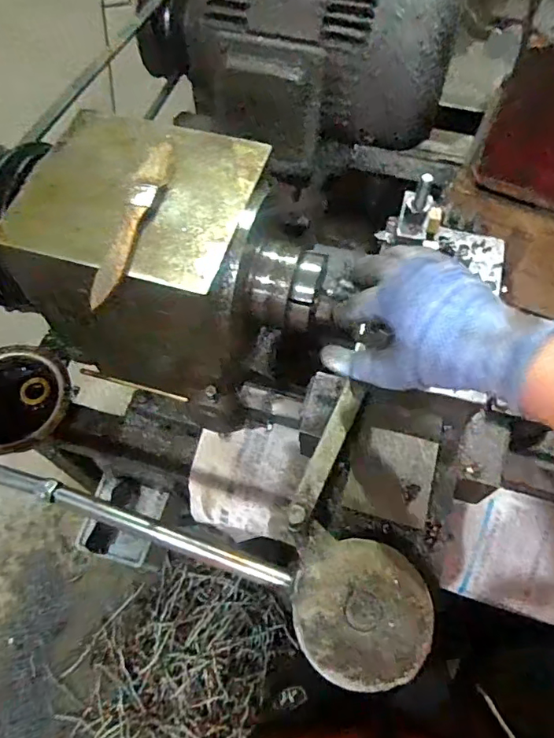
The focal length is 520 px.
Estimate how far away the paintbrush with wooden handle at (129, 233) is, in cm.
37.8
